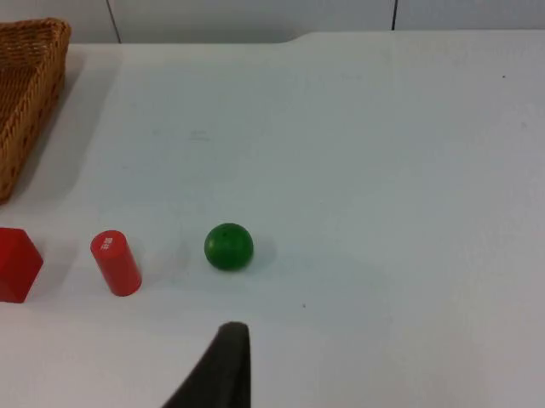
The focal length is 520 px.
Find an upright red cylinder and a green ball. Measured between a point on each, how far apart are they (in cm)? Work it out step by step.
Upright red cylinder: pixel (116, 263), depth ~ 42.4 cm
Green ball: pixel (228, 246), depth ~ 44.4 cm
Offset across the image ~ 9.0 cm
Depth offset = 44.4 - 42.4 = 2.0 cm
Straight-line distance = sqrt(offset across the image**2 + depth offset**2) = sqrt(9.0**2 + 2.0**2) = 9.2 cm
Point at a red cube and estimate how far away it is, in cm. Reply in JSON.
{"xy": [15, 264], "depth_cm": 44.6}
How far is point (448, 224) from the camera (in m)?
0.489
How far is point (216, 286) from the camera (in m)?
0.462
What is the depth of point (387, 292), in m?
0.447
